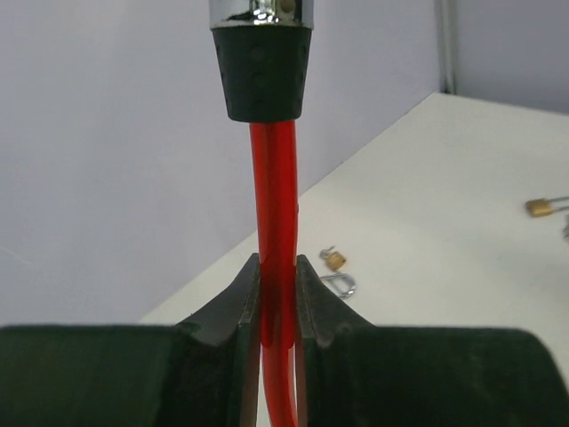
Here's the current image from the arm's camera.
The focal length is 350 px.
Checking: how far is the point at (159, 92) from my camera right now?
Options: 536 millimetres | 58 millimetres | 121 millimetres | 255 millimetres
536 millimetres
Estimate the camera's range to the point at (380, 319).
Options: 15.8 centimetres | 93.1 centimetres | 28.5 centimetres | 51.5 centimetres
51.5 centimetres
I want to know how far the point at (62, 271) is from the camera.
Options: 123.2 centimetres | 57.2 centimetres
57.2 centimetres
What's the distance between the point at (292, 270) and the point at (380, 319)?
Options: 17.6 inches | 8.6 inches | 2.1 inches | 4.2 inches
17.6 inches
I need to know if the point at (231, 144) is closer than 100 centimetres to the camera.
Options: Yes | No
Yes
